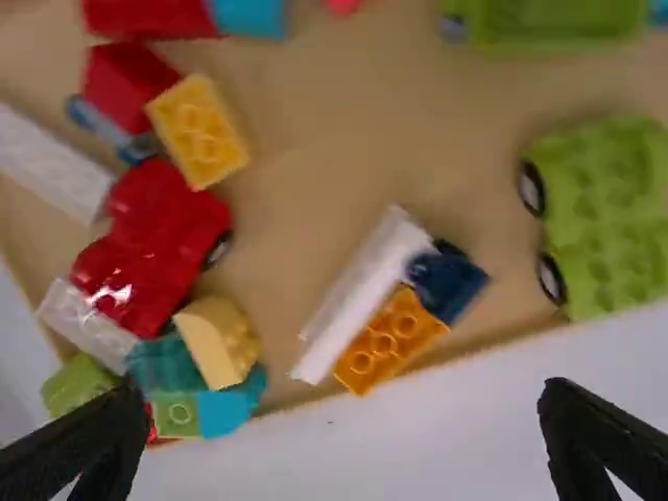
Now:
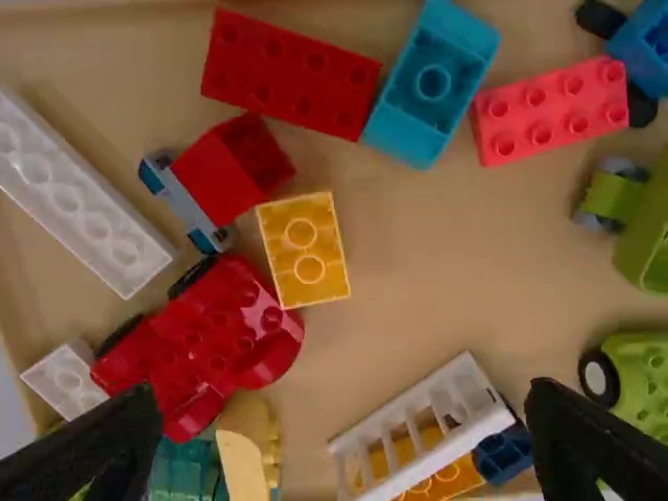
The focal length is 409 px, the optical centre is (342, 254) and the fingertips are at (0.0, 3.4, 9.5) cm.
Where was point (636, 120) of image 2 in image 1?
out of view
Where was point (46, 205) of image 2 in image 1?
[15, 162]
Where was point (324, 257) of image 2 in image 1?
[217, 135]
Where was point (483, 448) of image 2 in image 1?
[422, 283]
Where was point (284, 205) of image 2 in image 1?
[170, 97]
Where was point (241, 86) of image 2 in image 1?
[121, 17]
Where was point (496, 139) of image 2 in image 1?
out of view
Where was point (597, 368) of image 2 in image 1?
[530, 183]
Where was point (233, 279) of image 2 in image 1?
[154, 177]
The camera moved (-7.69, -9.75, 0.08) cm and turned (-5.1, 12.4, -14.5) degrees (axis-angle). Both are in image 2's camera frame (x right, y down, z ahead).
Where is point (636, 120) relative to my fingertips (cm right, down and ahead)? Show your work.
In image 1: out of view, so can't triangulate
Depth: about 18.0 cm
Right of the camera: about 13.1 cm
Down from the camera: about -6.0 cm
From the fingertips = (right, down, depth) - fingertips = (13.1, -6.0, 18.0) - (0.0, 3.4, 9.5) = (13.1, -9.4, 8.5) cm
Would the fingertips close on that exact spot? no
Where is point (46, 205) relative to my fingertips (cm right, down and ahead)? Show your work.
In image 1: (15, 162)
Lens distortion: small
Corrected for the turn = (15, 162) rotated by (5.1, -12.4, 14.5) degrees = (-129, -19)
Shift in y = -19 - 205 = -224 px
Pixels from centre = -19 - 254 = -273 px
Depth = (focal length * move down - pixels from centre * move ahead) / shift = (409 * (-9.75) - (-273) * 0.08) / (-224) = (-3987.75 - (-21.84)) / (-224) = -3965.91 / (-224) = 17.7 cm
Right of the camera: about -13.0 cm
Down from the camera: about -2.2 cm
From the fingertips = (right, down, depth) - fingertips = (-13.0, -2.2, 17.7) - (0.0, 3.4, 9.5) = (-13.0, -5.6, 8.2) cm
Would the fingertips close on that exact spot? no
